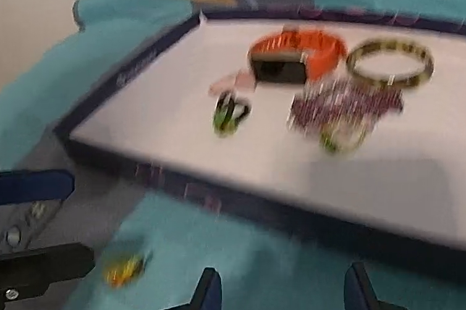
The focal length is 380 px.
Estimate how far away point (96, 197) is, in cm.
22.4
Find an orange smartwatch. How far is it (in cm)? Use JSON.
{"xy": [290, 56], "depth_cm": 24.0}
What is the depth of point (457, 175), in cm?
17.8
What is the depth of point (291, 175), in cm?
20.1
